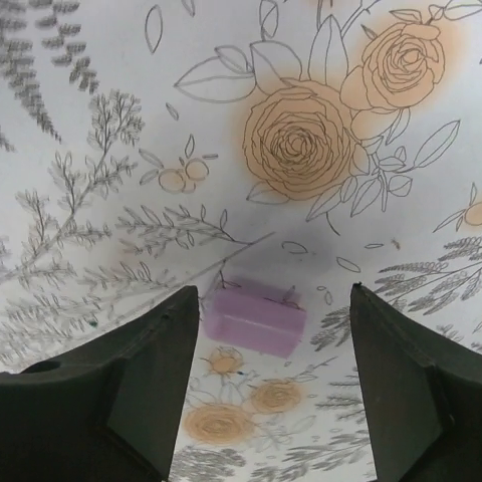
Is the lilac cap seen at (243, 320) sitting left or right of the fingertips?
Left

